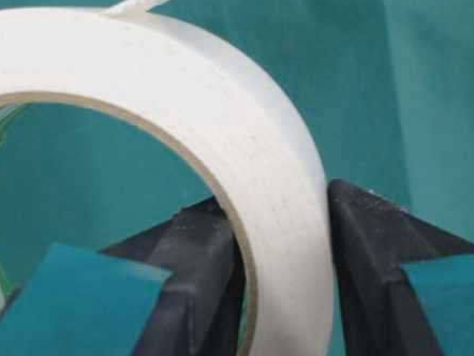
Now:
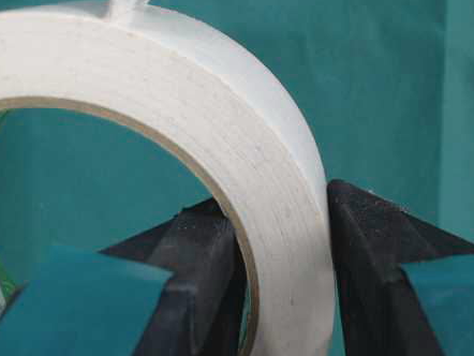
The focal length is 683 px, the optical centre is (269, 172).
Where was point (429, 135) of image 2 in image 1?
[383, 108]
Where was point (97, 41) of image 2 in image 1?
moved
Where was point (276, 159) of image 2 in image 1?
moved
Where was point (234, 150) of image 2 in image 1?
moved
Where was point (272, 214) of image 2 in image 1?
moved
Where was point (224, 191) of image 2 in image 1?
moved
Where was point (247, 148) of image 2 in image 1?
moved
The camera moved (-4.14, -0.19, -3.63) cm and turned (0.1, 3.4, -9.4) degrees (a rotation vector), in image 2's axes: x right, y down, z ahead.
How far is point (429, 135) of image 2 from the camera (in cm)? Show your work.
In image 1: (383, 108)
Lens distortion: small
With the camera's turn undone = (383, 108) rotated by (-0.1, -3.4, 9.4) degrees = (351, 126)
Parallax in x = 351 - 429 = -78 px
Pixels from centre = 351 - 269 = 82 px
Depth = (focal length × move right - pixels from centre × move ahead) / parallax = (683 × (-4.14) - 82 × (-3.63)) / (-78) = (-2827.62 - (-297.66)) / (-78) = -2529.96 / (-78) = 32.4 cm
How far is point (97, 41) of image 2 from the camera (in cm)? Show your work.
In image 1: it moved, so can't triangulate
Depth ≈ 11.2 cm
